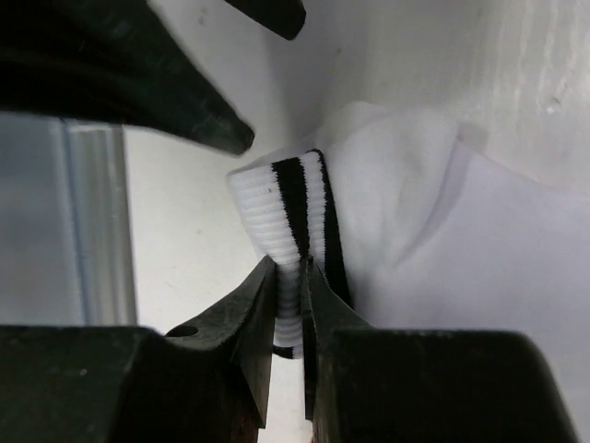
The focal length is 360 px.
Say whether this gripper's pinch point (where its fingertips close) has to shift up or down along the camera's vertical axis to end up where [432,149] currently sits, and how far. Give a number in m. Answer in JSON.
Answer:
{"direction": "up", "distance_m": 0.042}

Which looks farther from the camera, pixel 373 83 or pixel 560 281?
pixel 373 83

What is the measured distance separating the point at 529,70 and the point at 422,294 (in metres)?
0.082

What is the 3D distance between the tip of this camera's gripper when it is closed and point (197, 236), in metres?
0.085

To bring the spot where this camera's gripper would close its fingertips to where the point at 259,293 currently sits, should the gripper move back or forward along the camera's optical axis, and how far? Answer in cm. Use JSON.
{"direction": "back", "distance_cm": 4.6}

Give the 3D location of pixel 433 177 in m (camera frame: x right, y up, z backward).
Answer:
(0.044, 0.014, -0.123)

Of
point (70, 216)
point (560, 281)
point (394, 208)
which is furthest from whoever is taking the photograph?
point (70, 216)

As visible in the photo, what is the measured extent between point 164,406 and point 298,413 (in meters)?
0.167

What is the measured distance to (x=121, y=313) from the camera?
0.935ft

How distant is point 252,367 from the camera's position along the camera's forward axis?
0.081 meters

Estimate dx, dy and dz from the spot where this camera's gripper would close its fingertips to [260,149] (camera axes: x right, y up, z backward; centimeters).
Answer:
(-1.5, 5.2, -2.3)

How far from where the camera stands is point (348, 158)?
139 millimetres

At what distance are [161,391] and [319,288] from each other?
0.231ft

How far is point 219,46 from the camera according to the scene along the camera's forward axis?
0.582ft

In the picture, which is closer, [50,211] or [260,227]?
[260,227]

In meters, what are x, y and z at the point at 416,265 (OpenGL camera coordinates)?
(0.043, -0.017, -0.137)

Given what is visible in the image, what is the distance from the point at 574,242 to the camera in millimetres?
105

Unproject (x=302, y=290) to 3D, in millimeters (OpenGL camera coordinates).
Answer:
(0, -21, -108)

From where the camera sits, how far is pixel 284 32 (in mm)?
136

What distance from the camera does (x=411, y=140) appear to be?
12.6 centimetres

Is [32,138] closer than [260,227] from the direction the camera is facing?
No

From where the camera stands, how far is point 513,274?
0.382 ft

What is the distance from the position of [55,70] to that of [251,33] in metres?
0.097

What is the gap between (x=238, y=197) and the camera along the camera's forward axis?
5.42 inches

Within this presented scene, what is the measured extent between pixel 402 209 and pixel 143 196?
180 millimetres

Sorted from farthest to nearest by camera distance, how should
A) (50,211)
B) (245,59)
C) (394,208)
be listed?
(50,211) > (245,59) > (394,208)

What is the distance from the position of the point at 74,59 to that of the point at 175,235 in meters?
0.156
